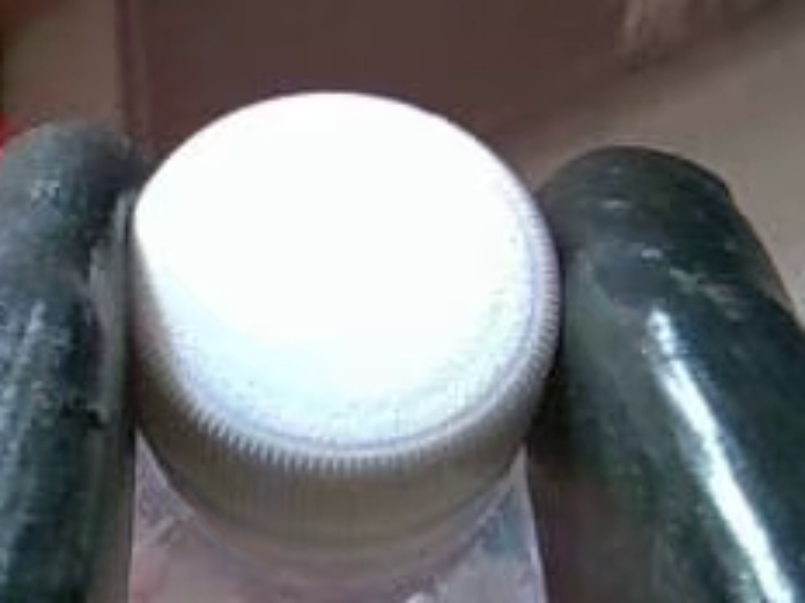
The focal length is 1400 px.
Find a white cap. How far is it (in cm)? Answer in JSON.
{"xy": [345, 265], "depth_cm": 8.6}
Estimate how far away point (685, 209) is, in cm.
8.4
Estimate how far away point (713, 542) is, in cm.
6.1
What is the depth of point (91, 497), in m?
0.06
